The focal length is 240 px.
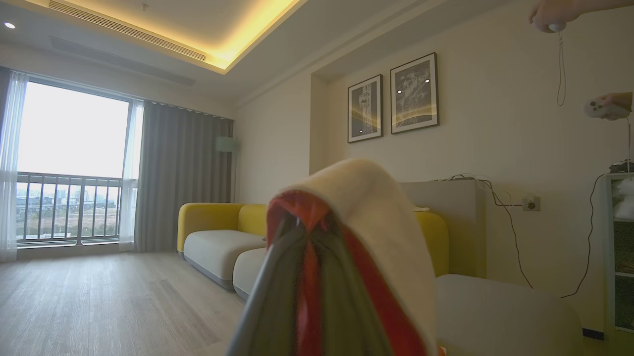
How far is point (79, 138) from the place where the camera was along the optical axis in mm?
2599

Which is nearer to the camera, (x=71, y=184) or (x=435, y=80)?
(x=435, y=80)

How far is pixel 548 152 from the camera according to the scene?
131.6cm

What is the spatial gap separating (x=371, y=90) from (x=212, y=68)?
179.3 centimetres

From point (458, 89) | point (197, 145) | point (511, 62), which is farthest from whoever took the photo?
point (197, 145)

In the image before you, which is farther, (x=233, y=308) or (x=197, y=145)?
(x=197, y=145)

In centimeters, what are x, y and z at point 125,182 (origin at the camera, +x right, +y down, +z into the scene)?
(-228.7, 14.2, 286.4)

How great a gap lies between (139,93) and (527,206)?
389.4 cm

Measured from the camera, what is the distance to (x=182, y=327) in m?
1.278

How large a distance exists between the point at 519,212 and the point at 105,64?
4087 mm

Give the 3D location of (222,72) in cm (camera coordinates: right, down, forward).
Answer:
(-106.6, -113.2, 276.2)

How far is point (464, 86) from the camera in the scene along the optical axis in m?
1.628

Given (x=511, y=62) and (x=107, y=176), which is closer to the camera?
(x=511, y=62)

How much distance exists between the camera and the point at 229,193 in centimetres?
368.9

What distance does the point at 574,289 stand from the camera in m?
1.202

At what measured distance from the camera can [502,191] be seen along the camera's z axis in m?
1.465

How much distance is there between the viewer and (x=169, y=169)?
314.7cm

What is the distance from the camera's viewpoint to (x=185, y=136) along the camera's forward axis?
130.51 inches

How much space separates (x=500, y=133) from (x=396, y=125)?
0.702 metres

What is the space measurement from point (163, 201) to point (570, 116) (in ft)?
12.684

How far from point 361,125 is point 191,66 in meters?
2.046

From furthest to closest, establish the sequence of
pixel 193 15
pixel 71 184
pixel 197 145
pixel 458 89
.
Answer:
pixel 197 145, pixel 71 184, pixel 193 15, pixel 458 89

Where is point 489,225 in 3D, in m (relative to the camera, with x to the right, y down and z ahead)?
(1.105, 0.345, 1.509)
